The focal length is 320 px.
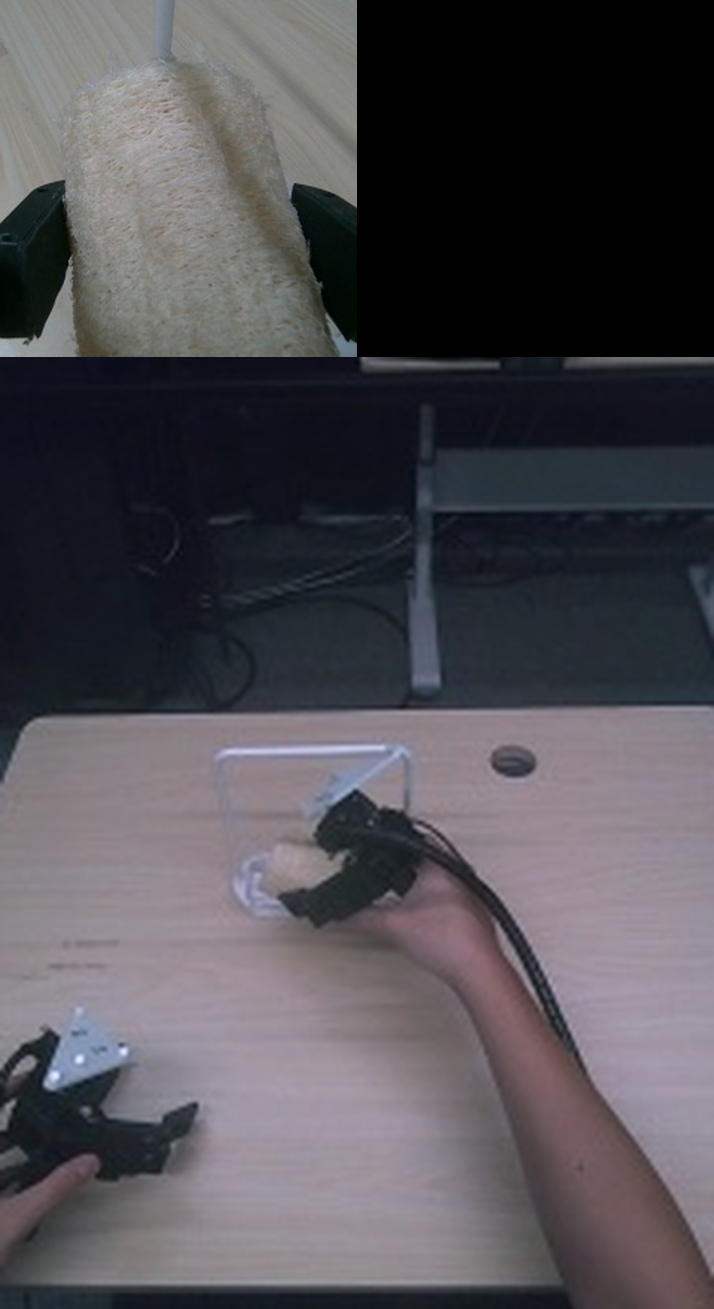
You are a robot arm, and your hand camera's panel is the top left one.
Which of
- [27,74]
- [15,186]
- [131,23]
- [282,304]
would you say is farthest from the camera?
[131,23]

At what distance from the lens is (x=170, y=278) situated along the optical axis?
65mm

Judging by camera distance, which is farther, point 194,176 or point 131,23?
point 131,23

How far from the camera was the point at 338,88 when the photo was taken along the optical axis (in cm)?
22.8

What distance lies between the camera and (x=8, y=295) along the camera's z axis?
0.212ft

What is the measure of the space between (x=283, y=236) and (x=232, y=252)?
0.045 ft

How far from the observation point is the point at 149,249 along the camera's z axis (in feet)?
0.221

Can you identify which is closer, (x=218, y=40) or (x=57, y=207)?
(x=57, y=207)

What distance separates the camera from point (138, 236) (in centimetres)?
6.9

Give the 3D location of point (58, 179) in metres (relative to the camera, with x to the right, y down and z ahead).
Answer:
(-0.068, 0.000, 0.177)

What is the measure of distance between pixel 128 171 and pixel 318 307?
0.051m

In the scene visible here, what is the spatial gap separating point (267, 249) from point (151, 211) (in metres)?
0.026

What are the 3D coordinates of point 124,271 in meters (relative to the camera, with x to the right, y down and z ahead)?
(-0.012, 0.020, 0.068)

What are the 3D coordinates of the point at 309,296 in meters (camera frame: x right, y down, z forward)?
(0.027, 0.025, 0.070)

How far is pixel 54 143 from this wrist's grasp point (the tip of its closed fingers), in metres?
0.107

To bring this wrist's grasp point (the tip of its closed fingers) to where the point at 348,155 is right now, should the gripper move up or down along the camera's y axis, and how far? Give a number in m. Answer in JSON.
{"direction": "up", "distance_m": 0.020}

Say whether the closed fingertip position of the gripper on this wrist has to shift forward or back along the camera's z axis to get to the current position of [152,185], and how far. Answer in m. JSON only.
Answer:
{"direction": "back", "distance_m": 0.042}

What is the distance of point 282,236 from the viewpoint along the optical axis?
0.241ft

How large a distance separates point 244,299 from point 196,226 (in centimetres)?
1.7

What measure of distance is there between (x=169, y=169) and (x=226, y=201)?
0.047 ft

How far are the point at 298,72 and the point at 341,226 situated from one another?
0.182 m

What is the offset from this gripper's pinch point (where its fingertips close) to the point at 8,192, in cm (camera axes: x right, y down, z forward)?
(-9.2, 0.1, 5.8)

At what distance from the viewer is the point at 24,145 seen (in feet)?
0.606

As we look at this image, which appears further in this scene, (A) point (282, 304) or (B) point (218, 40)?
(B) point (218, 40)

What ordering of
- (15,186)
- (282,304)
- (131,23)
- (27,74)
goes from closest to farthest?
(282,304), (15,186), (27,74), (131,23)

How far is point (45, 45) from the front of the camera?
0.223 metres

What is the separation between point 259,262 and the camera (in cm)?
6.8
